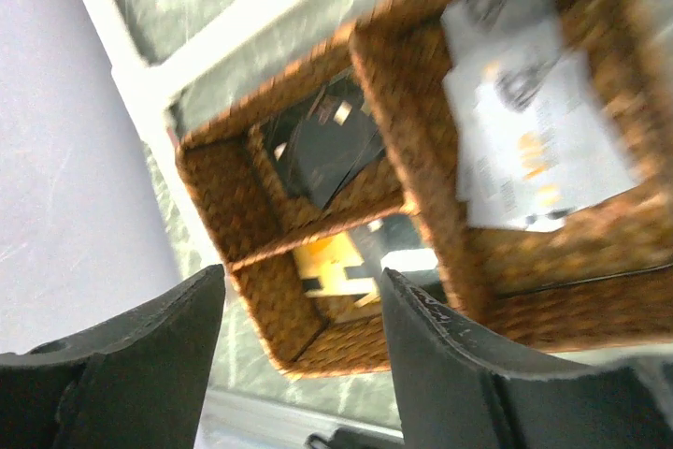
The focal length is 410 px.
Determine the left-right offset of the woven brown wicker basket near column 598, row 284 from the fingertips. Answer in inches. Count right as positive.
6.9
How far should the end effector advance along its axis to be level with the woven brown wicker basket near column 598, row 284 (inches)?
1.9
